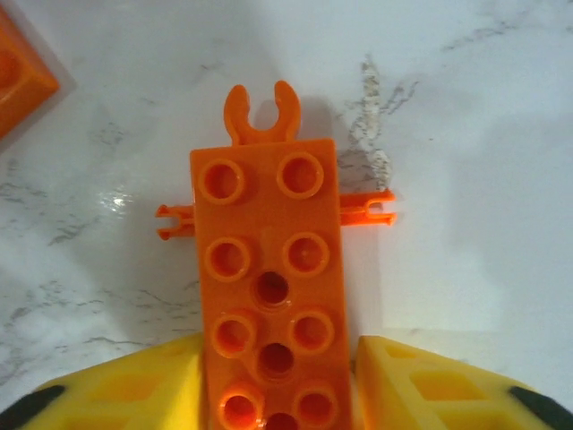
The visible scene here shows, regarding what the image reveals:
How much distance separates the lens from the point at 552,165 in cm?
8.8

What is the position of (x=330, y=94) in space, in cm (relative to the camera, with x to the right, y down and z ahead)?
(1.2, -3.2, 9.2)

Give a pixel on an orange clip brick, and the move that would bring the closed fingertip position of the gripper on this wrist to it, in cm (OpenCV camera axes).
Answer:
(270, 296), offset (-0.4, -1.9, -1.5)

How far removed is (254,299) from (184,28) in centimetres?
7.4

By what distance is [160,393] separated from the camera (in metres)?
0.062

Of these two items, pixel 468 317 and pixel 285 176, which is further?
pixel 468 317

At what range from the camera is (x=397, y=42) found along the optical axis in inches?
3.53

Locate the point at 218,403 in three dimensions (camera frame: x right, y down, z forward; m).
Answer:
(-0.015, 0.041, 0.077)

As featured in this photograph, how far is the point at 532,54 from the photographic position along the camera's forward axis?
0.087 m

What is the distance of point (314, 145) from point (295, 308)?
0.112 feet

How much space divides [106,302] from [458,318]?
9.6cm

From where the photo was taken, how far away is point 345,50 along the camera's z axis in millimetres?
91

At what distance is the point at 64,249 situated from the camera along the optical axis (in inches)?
3.90

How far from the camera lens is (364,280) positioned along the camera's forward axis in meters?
0.093

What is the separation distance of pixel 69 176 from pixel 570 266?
0.136 metres

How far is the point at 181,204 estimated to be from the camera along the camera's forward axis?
9.6cm

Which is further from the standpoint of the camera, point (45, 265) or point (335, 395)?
point (45, 265)
